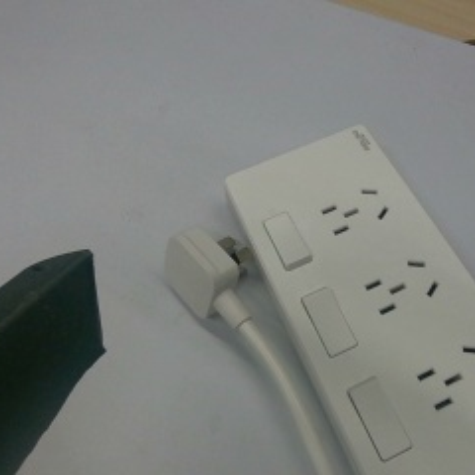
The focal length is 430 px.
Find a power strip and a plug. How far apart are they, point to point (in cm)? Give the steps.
Power strip: at (440, 402), depth ≈ 17.4 cm
Plug: at (204, 270), depth ≈ 19.2 cm
Offset across the image ≈ 11.1 cm
Depth offset = 19.2 - 17.4 = 1.8 cm
Straight-line distance = sqrt(offset across the image^2 + depth offset^2) = sqrt(11.1^2 + 1.8^2) = 11.2 cm
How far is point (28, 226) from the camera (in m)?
0.251
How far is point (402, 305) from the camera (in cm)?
19.2
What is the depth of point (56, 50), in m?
0.317
